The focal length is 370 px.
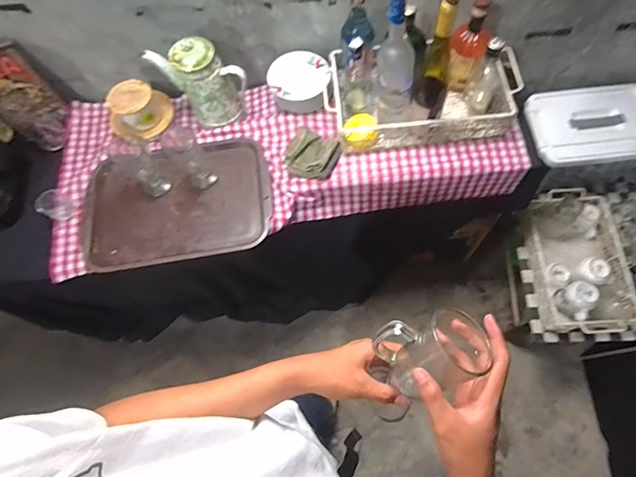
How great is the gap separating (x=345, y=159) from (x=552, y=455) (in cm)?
130.7

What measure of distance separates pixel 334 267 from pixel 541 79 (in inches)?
39.85

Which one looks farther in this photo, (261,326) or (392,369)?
(261,326)

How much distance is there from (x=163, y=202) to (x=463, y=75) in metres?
0.805

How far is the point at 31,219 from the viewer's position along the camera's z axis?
0.968m

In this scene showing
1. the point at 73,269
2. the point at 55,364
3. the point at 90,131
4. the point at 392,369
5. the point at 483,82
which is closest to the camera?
the point at 392,369

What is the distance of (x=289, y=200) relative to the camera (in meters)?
0.899

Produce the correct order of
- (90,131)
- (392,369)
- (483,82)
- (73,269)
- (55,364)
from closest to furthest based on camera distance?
(392,369) < (483,82) < (73,269) < (90,131) < (55,364)

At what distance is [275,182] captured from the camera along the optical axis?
0.923m

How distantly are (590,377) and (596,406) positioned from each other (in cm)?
10.5

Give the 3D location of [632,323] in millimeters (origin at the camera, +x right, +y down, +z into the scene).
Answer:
(885, 238, 955)

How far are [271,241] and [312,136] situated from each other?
775 mm

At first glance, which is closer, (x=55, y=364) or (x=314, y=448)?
(x=314, y=448)

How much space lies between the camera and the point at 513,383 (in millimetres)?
1378

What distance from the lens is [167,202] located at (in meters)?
0.952

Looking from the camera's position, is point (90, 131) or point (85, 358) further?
point (85, 358)

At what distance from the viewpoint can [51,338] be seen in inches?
57.54

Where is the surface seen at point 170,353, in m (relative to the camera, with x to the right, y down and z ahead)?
(-0.562, 0.444, 1.507)

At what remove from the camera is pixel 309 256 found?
1616mm

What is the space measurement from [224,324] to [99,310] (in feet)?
1.484

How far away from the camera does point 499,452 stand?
4.218 feet

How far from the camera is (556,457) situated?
1263 mm

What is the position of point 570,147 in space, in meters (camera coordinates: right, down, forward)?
(0.734, -0.264, 1.006)
